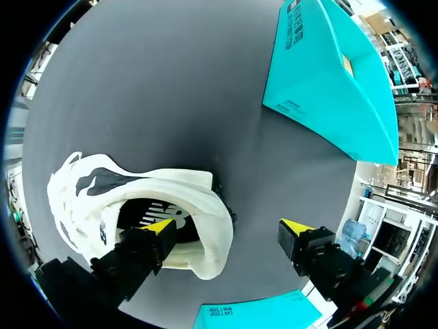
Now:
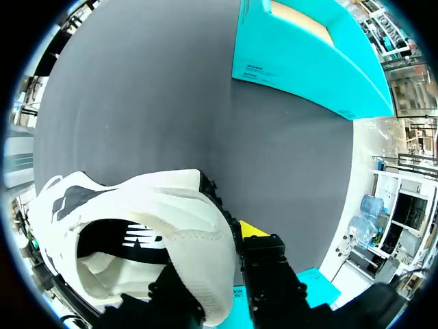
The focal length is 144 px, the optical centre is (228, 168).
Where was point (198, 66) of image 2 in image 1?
[228, 81]
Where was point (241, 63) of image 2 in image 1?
[280, 96]
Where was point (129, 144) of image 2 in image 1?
[135, 156]
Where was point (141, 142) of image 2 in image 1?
[150, 158]
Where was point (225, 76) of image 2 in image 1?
[255, 101]
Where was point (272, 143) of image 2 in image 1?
[287, 180]
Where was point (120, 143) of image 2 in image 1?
[124, 153]
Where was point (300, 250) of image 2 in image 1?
[288, 274]
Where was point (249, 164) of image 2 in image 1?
[262, 198]
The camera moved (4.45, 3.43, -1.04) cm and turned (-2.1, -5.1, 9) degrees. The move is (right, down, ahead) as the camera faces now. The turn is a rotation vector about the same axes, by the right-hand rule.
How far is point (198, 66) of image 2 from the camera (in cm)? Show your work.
In image 1: (228, 81)
Lens distortion: too large to triangulate
Depth ≈ 18.5 cm
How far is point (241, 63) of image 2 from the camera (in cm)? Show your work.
In image 1: (280, 96)
Lens distortion: too large to triangulate
Depth ≈ 14.9 cm
